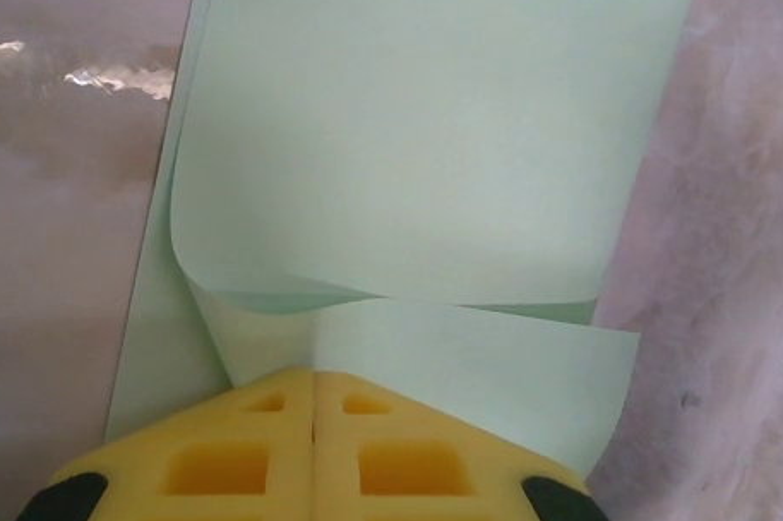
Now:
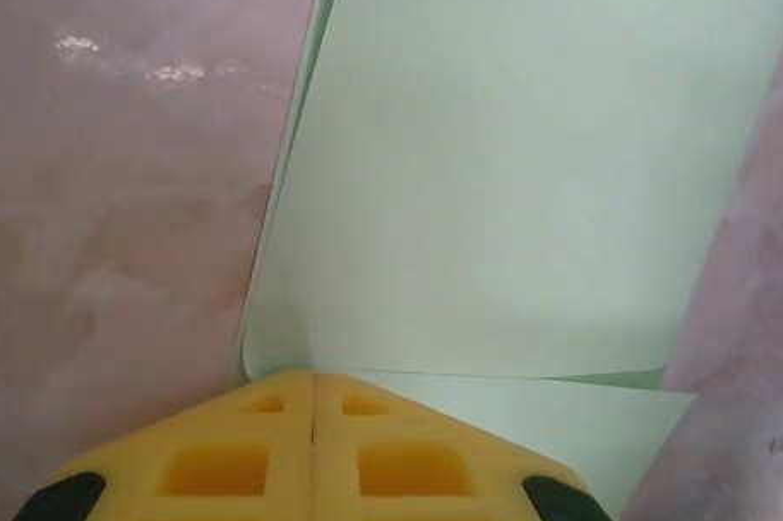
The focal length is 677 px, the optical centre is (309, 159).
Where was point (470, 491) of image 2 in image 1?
on the gripper
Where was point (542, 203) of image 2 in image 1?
[465, 111]
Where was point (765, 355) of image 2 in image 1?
[678, 303]
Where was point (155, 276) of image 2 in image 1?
[21, 143]
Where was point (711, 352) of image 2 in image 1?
[631, 295]
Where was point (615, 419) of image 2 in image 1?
[541, 360]
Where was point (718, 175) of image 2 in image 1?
[636, 107]
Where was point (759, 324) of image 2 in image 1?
[674, 270]
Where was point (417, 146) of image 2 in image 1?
[333, 27]
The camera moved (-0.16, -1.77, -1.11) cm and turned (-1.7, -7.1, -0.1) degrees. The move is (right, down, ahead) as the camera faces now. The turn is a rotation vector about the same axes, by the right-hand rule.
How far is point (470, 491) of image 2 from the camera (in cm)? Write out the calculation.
Match in image 1: it moves with the camera, so can't triangulate
Depth: about 6.3 cm
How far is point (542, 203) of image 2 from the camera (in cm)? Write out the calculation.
Match in image 1: (465, 111)
Lens distortion: small
With the camera's turn undone = (465, 111) rotated by (1.7, 7.1, 0.1) degrees = (557, 89)
Shift in y = 89 - 203 = -114 px
Pixels from centre = 89 - 159 = -70 px
Depth = (focal length * move down - pixels from centre * move ahead) / shift = (677 * (-1.77) - (-70) * (-1.11)) / (-114) = (-1198.29 - 77.7) / (-114) = -1275.99 / (-114) = 11.2 cm
